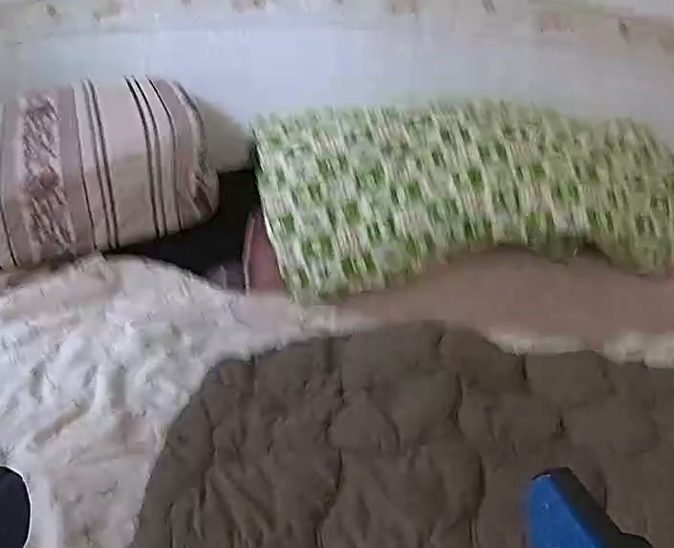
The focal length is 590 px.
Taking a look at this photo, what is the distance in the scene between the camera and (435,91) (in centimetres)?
109.4

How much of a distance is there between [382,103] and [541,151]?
37.5cm

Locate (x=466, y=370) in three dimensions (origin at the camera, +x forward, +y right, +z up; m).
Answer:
(0.497, 0.112, -0.082)

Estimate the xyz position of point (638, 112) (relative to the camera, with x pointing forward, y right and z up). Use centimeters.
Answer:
(109.5, 63.9, 34.2)

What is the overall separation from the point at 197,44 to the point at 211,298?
1.776ft

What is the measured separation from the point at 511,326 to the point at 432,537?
587mm

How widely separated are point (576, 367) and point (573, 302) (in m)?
0.368

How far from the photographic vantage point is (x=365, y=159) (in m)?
0.850

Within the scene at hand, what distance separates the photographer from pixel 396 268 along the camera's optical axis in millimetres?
834

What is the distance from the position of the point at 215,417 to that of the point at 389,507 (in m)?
0.175

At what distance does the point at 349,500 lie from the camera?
0.354 m

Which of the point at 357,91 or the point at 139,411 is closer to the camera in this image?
the point at 139,411

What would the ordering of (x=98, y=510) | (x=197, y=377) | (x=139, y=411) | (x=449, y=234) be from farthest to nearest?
1. (x=449, y=234)
2. (x=197, y=377)
3. (x=139, y=411)
4. (x=98, y=510)

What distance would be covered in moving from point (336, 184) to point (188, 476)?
1.809ft

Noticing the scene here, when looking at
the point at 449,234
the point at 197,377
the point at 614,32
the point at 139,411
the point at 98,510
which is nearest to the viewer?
the point at 98,510

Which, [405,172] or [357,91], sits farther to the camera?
[357,91]

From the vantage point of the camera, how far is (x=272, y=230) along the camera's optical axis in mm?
848

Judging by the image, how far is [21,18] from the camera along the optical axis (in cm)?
104.5

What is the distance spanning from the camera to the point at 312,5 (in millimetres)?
1052

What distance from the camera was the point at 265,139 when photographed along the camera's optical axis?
919 mm

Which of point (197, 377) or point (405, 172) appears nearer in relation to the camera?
point (197, 377)

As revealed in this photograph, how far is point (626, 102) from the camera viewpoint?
109.0 cm

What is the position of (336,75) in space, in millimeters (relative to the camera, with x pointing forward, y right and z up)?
(1087, 3, 381)
